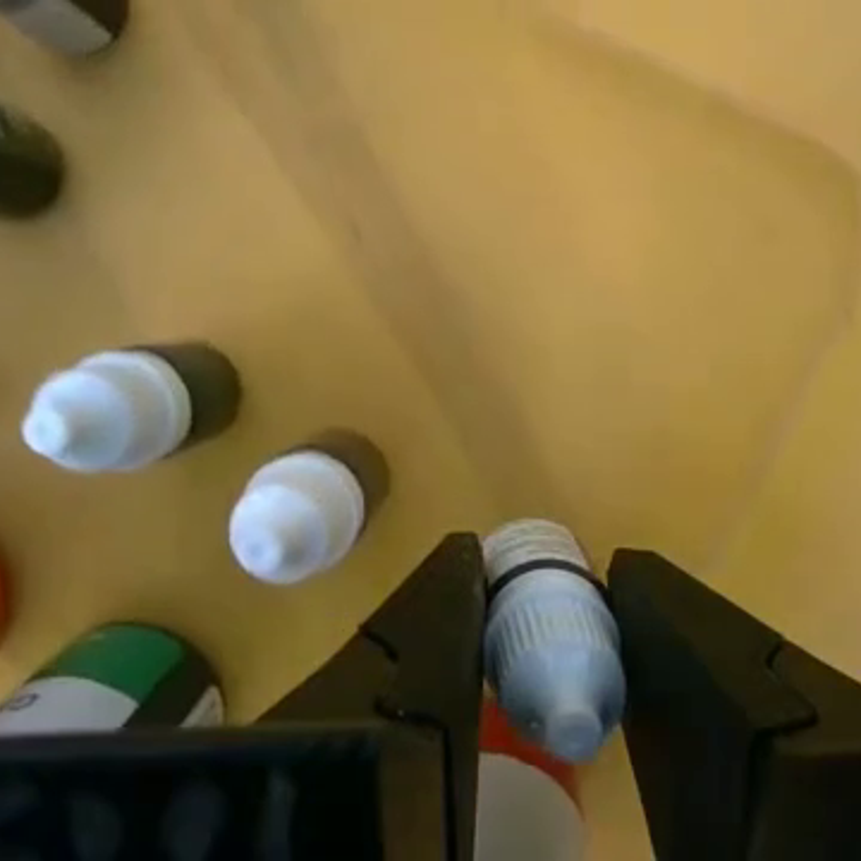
Splitting the picture with one vertical line so the small white-capped bottle at [551, 630] and the white cap at [108, 414] land on different sides, which side gets the small white-capped bottle at [551, 630]: right or left? Right
If someone meant to list the small white-capped bottle at [551, 630] and the white cap at [108, 414] from left to right but mistakenly went right to left, which would they name first, the small white-capped bottle at [551, 630] or the white cap at [108, 414]? The small white-capped bottle
